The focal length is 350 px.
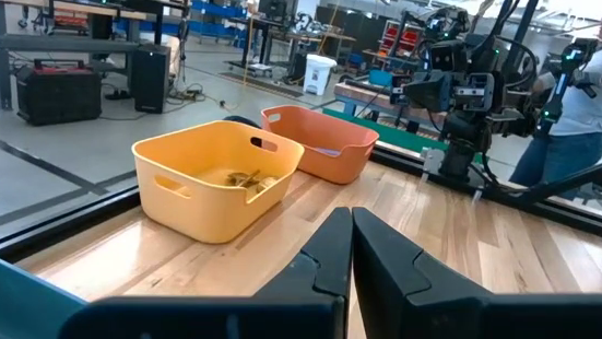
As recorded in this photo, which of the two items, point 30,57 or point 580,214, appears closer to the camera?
point 580,214

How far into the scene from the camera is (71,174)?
7.147 ft

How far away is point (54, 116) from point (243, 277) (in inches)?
122.01

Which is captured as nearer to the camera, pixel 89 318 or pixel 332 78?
pixel 89 318

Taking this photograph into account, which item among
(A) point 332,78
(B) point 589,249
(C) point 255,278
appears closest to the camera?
(C) point 255,278

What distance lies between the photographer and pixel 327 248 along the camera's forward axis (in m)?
0.076

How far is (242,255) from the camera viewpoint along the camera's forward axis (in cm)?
38.8

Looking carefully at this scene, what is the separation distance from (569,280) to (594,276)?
0.214 ft

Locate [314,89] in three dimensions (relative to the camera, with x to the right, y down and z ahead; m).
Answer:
(0.192, -1.142, 5.018)

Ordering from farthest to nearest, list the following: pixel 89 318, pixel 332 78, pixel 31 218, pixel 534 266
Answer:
1. pixel 332 78
2. pixel 31 218
3. pixel 534 266
4. pixel 89 318

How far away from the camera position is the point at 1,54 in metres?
2.770

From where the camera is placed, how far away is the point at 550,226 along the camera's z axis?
2.063 feet

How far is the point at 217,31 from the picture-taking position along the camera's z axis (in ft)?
17.802

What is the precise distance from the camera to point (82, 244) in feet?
1.163

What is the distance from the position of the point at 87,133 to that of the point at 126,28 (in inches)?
64.28

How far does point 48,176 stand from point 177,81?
113.52 inches

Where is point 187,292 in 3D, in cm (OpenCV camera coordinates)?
(-10.1, 11.0, 32.4)

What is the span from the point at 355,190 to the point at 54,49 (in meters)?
3.383

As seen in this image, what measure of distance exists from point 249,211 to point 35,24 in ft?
12.400

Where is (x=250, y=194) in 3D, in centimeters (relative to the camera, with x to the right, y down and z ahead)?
(-7.0, 3.5, 50.6)

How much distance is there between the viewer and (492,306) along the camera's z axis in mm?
35

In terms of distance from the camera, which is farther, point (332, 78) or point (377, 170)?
point (332, 78)

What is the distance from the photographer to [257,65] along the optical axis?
5.368m
